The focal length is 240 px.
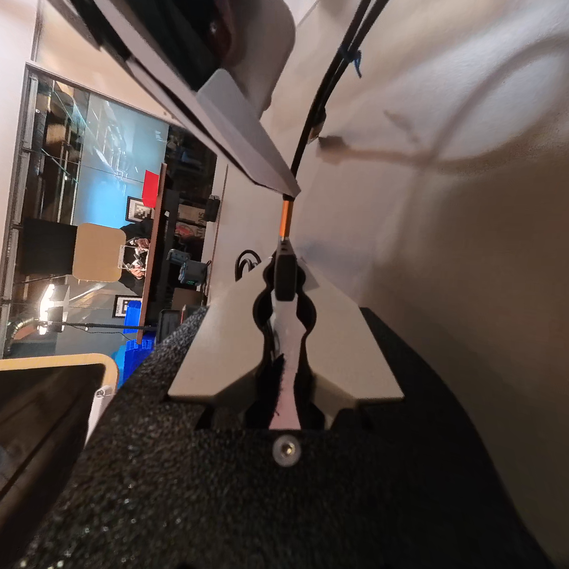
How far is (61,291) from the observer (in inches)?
57.39

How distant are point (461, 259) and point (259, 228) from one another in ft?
0.802

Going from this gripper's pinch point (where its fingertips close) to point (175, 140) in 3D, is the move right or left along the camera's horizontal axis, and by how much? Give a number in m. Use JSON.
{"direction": "left", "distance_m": 1.625}

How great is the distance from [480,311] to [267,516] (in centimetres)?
9.7

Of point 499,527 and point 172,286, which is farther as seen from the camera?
point 172,286

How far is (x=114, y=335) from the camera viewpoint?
134.25 inches

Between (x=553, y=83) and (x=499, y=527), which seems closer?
(x=499, y=527)

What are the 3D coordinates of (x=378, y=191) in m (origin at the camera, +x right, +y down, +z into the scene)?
(0.056, -0.056, 0.143)

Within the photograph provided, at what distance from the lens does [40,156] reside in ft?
9.617

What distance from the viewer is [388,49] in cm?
15.1

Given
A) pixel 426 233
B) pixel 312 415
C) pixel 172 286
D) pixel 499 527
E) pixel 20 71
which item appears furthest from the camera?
pixel 20 71

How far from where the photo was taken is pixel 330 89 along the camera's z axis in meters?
0.152

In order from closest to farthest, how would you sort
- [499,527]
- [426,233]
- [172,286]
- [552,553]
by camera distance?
1. [499,527]
2. [552,553]
3. [426,233]
4. [172,286]

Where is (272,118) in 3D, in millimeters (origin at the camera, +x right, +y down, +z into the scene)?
(-16, -222, 321)

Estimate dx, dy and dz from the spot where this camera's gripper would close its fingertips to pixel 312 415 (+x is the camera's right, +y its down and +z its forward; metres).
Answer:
(0.019, 0.106, 0.013)

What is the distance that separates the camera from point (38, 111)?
2.874 m

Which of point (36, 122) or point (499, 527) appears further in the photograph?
point (36, 122)

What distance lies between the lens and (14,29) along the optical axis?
2669mm

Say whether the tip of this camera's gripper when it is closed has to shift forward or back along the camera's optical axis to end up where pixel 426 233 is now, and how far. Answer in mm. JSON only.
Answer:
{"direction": "back", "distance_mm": 39}

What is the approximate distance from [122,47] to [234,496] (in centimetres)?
17.7

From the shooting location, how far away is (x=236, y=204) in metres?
0.425

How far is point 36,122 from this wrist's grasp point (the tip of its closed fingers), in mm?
4480

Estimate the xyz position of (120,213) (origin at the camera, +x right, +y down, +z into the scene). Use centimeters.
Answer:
(-228.6, -99.5, 333.3)

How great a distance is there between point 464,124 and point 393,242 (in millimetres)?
57

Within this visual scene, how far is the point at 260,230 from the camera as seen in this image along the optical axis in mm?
309

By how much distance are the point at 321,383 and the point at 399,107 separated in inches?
6.18

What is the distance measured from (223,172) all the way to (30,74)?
4.206 m
